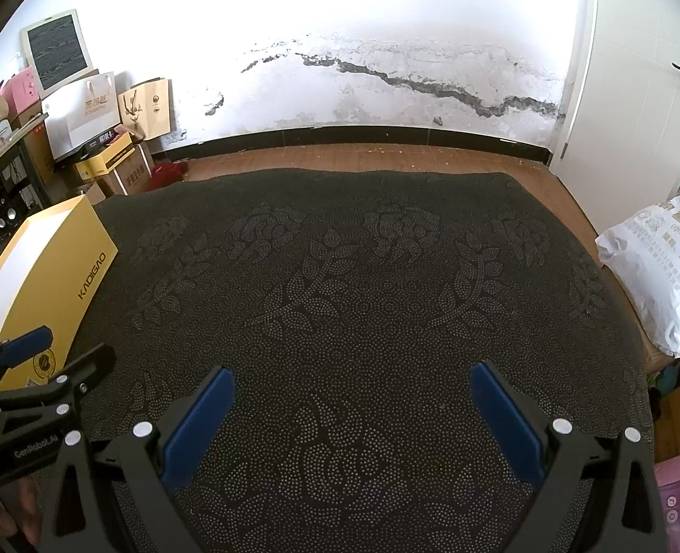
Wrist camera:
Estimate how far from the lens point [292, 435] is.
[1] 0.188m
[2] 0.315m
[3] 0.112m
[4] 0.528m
[1] 0.188m
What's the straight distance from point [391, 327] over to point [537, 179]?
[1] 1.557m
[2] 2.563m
[1] 1.557m
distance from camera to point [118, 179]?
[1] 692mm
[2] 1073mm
[2] 1073mm
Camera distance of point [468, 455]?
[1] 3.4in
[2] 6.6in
[2] 6.6in
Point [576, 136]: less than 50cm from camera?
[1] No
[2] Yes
[1] No
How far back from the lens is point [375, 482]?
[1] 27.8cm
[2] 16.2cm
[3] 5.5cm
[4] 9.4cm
[2] 16.2cm
